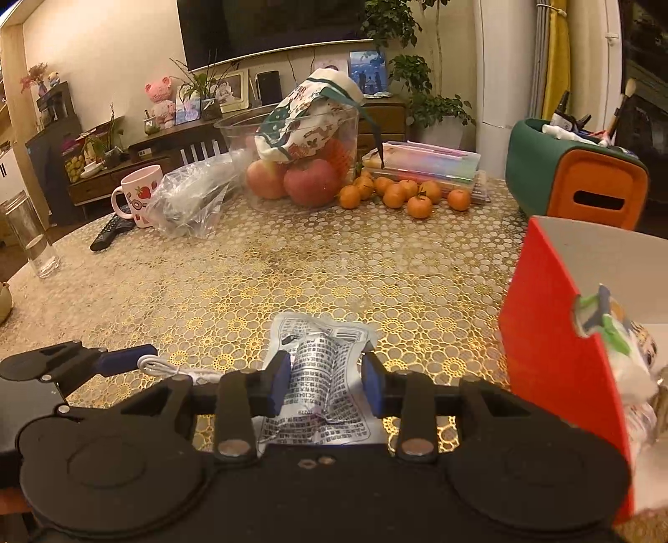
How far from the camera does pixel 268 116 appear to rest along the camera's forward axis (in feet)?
1.424

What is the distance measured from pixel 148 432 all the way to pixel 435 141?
5.462ft

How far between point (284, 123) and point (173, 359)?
35.5cm

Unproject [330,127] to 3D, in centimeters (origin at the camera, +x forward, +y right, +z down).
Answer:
(41.0, 0.5, -22.8)

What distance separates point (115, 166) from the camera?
5.627 feet

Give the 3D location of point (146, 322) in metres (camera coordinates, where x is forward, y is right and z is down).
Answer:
(0.307, -0.203, 0.042)

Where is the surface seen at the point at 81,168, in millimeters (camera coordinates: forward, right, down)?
(1726, -1905, -899)

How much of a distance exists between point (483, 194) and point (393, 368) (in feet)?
1.113

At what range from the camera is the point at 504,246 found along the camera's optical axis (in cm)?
34.5

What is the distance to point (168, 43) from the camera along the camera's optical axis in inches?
53.51

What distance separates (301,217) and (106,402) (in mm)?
347

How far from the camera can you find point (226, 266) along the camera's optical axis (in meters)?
0.371

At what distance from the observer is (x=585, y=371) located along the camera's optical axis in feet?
0.351

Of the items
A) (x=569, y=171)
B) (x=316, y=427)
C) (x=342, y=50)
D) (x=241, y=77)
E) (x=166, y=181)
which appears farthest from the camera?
(x=241, y=77)

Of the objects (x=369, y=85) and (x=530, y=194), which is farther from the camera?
(x=369, y=85)

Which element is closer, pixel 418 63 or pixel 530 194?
pixel 530 194

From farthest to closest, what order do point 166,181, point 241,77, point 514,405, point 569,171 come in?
point 241,77 → point 166,181 → point 569,171 → point 514,405

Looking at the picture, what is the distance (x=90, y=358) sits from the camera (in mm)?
170

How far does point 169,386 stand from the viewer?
0.082 m

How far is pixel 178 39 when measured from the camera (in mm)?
1349

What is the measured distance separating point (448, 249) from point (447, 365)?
167mm

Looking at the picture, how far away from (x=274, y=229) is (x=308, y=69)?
161.5 centimetres
